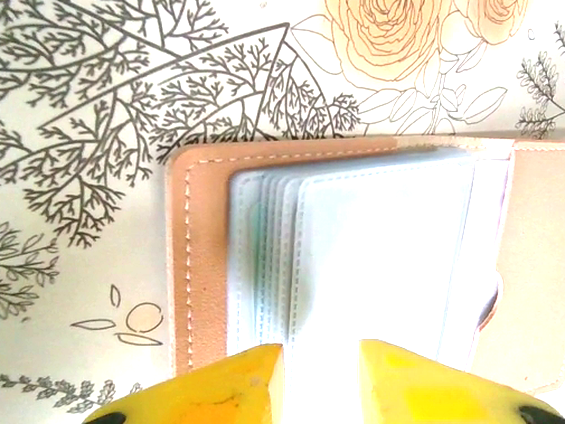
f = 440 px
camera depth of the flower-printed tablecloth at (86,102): 7.6 cm
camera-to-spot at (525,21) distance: 12.5 cm
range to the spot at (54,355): 8.7 cm
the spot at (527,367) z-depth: 16.3 cm
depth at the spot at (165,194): 8.8 cm
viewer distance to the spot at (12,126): 7.2 cm
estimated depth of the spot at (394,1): 10.0 cm
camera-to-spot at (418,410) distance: 6.8 cm
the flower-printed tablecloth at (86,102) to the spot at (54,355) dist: 4.9 cm
